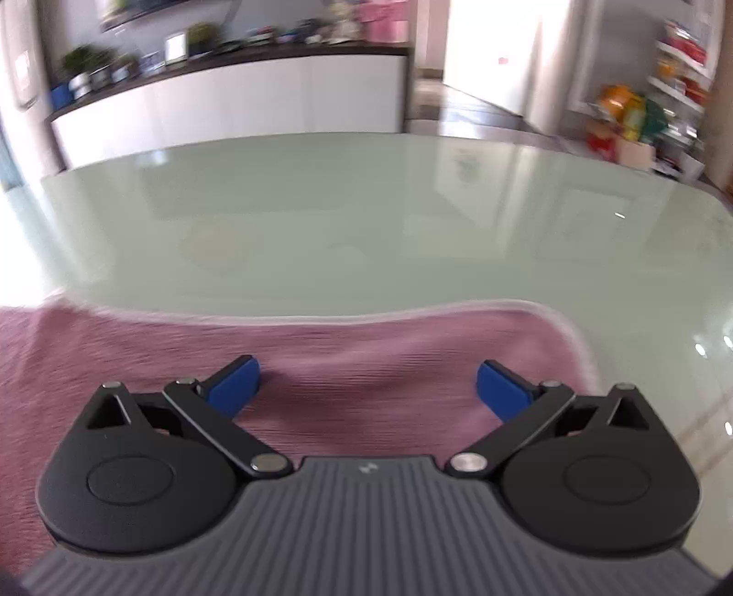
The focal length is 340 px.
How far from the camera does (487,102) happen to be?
199.9 cm

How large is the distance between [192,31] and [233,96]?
632 millimetres

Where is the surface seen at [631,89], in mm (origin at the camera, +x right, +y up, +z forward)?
(1424, 1119, 1207)

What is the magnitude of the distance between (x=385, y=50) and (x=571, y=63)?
103.8 centimetres

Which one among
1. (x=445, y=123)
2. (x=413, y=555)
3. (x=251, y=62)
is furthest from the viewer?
(x=445, y=123)

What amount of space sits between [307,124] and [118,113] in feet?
3.660

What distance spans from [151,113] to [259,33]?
68.4 cm

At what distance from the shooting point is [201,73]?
3.838 feet

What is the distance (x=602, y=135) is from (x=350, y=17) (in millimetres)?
1428

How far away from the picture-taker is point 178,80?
1185mm

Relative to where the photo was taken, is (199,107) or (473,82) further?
(473,82)

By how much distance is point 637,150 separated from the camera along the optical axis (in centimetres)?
128.8

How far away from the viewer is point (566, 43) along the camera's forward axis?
1180 millimetres

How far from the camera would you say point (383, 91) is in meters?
1.216

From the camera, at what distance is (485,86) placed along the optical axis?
1.946 meters

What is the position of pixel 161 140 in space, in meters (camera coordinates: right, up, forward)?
(-1.088, 0.797, 1.404)

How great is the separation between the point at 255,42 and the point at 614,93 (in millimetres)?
1911

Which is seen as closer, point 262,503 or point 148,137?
point 262,503

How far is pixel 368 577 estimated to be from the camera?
0.121ft

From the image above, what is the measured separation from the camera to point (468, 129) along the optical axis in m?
1.590

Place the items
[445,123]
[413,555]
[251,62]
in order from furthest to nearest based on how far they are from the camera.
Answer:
[445,123]
[251,62]
[413,555]

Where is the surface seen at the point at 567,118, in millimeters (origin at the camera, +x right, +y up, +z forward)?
(1099, 982, 1507)
